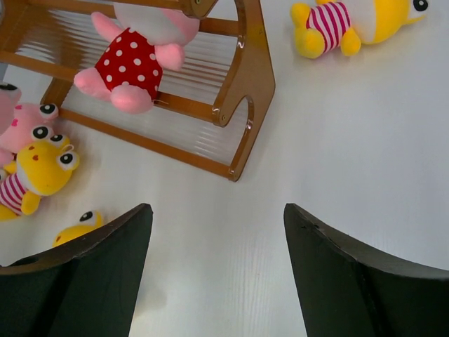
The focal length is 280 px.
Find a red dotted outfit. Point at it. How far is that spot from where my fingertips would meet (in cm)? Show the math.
Where the fingertips would meet: pixel (217, 208), depth ≈ 14.9 cm
Red dotted outfit: pixel (128, 63), depth ≈ 32.0 cm
Forward = object depth − fingertip depth = 32.0 − 14.9 = 17.1 cm
Right of the fingertips ≈ -10.8 cm
Down from the fingertips ≈ -14.6 cm
Distance = √(forward² + right² + down²) = √(17.1² + (-10.8)² + (-14.6)²) = 24.9 cm
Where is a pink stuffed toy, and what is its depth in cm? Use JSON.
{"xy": [125, 76], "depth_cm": 32.0}
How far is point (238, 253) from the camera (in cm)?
43.8
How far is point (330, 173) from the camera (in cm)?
43.2
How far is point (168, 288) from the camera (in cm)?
45.3
